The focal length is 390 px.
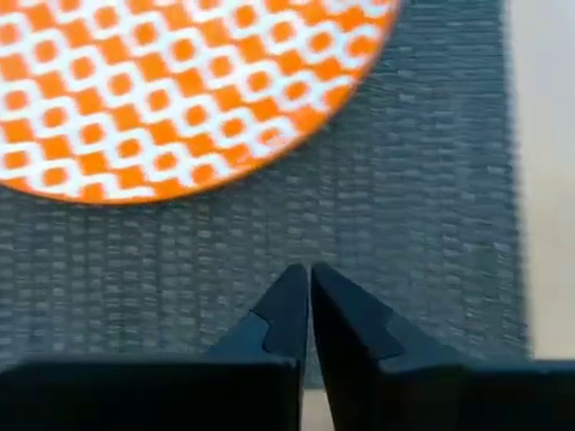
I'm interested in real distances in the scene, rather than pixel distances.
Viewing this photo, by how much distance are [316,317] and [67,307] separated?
116mm

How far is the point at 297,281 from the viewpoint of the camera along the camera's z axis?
91mm

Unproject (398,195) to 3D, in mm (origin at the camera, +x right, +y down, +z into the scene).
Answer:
(46, -8, 163)

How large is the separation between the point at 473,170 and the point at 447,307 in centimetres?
5.8

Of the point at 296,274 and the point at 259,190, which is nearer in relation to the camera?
the point at 296,274

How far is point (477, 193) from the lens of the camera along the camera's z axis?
165mm

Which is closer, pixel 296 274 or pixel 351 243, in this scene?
pixel 296 274

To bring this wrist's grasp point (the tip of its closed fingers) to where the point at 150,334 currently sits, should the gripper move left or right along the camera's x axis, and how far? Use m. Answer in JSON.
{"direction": "left", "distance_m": 0.060}

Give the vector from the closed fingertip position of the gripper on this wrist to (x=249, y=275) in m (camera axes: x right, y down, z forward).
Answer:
(-0.020, 0.004, 0.047)

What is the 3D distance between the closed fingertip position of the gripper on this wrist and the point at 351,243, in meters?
0.054

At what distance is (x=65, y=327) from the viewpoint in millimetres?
150

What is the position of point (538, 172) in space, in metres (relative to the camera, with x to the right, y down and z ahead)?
(0.106, -0.018, 0.169)

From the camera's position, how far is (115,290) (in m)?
0.153

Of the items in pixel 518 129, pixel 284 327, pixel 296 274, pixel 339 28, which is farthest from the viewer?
pixel 518 129

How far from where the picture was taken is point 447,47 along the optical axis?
0.567 ft

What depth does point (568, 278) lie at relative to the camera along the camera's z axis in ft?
0.531

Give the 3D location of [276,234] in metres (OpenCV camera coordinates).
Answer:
(-0.005, 0.008, 0.159)

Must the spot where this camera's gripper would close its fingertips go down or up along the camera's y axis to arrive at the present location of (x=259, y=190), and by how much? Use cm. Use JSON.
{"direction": "up", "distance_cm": 3.0}

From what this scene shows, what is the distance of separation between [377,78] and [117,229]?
125 millimetres

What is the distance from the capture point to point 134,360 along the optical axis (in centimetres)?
3.4

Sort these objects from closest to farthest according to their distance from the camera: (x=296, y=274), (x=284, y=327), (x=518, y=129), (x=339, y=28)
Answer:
(x=284, y=327), (x=296, y=274), (x=339, y=28), (x=518, y=129)

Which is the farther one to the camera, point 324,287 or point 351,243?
point 351,243

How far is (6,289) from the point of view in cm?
15.0

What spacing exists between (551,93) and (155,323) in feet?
0.643

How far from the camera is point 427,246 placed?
0.527 ft

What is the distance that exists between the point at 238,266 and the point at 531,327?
0.395 feet

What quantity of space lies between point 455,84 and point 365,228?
0.246 ft
